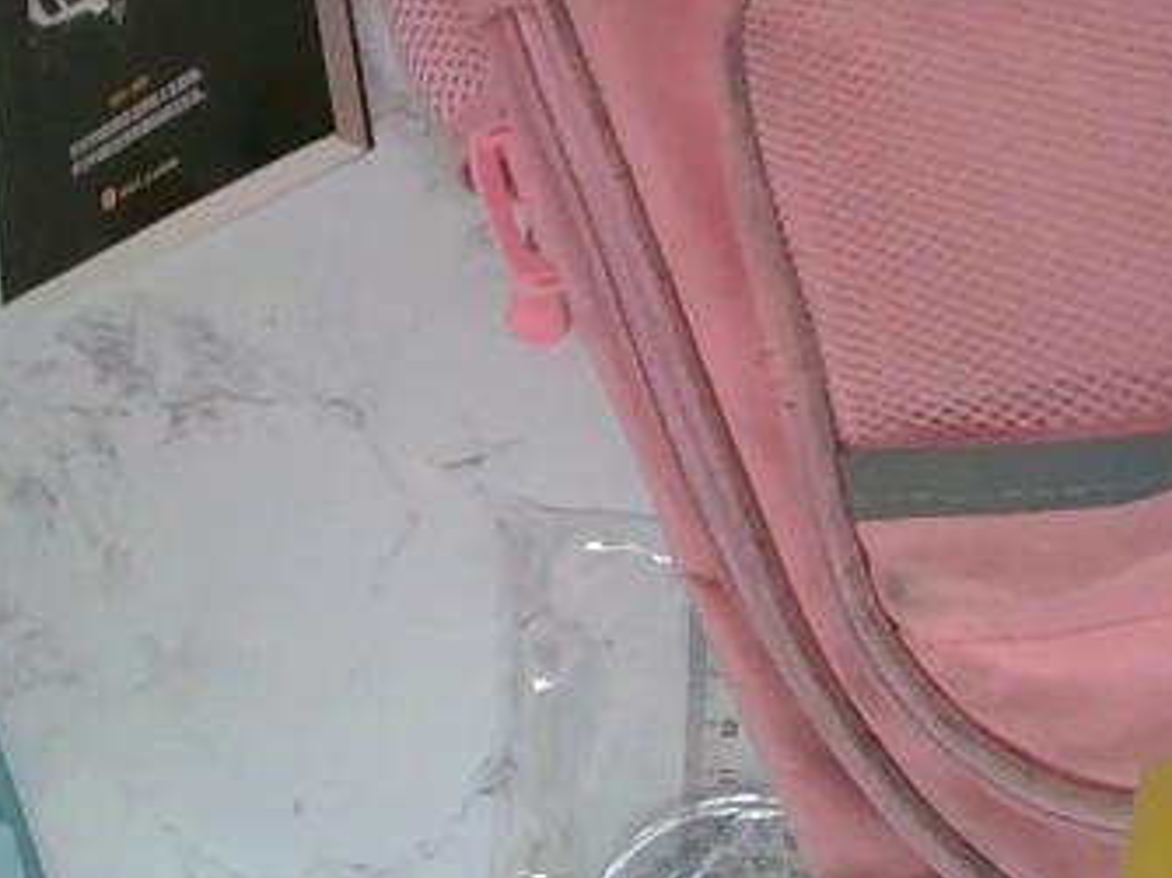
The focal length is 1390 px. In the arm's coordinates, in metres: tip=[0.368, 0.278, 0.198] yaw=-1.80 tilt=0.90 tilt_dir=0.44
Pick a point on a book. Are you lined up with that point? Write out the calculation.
Book: pixel (169, 57)
Going straight down, the gripper lands at: (1013, 697)
Error right in the image ~ -0.231 m
Error up in the image ~ 0.159 m
Image right, in the arm's axes = (cos(yaw), sin(yaw)) = (cos(-1.80), sin(-1.80)) = (-0.227, -0.974)
Image up, in the arm's axes = (-sin(yaw), cos(yaw)) = (0.974, -0.227)
Move = error right * image right + error up * image up = -0.231 * (-0.227, -0.974) + 0.159 * (0.974, -0.227) = (0.207, 0.189) m
Target = tip + move = (0.368, 0.278) + (0.207, 0.189) = (0.575, 0.467) m
Distance to move = sqrt(0.207**2 + 0.189**2) = 0.280 m
Lined up (within 0.02 m)? 0.280 >= 0.02, so no
